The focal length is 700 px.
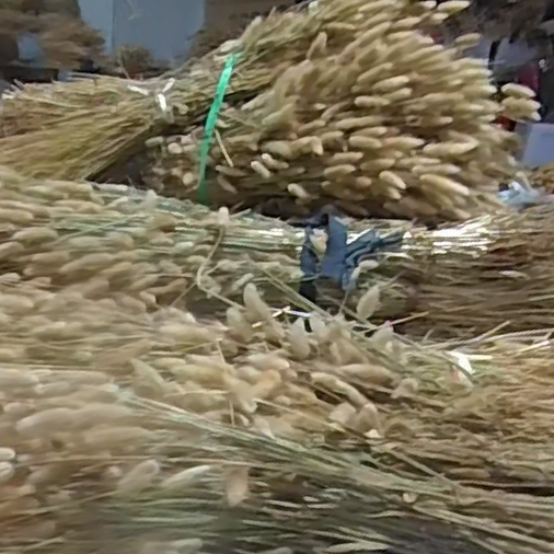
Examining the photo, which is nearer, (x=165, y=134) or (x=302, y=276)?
(x=302, y=276)

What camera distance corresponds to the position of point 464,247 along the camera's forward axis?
903 mm

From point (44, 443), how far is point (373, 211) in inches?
23.89

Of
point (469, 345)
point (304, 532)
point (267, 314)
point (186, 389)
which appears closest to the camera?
point (304, 532)

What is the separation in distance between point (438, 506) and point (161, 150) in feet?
2.469

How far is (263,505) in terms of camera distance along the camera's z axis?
1.791 ft

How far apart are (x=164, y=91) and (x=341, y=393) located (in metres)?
0.669

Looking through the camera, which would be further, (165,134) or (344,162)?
(165,134)

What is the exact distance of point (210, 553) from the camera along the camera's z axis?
1.728 feet

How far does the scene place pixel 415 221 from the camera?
1001mm

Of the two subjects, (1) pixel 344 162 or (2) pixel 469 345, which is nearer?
(2) pixel 469 345

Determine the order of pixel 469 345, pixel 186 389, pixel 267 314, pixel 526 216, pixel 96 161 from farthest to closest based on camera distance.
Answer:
pixel 96 161
pixel 526 216
pixel 469 345
pixel 267 314
pixel 186 389

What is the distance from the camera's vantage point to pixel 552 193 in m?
1.668

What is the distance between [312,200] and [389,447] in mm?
475

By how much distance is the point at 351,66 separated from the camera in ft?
3.361

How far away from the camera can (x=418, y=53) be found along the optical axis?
1026mm

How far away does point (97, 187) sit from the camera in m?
0.905

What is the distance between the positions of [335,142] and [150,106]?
0.316m

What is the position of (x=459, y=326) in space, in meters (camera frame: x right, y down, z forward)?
(0.237, 0.065, 0.923)

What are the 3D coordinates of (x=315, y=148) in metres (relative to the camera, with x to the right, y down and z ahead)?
(0.055, -0.182, 0.993)

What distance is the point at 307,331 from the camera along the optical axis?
2.322ft

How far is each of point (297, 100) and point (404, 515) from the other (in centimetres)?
65.6

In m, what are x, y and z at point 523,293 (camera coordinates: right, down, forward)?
(0.320, 0.022, 0.923)
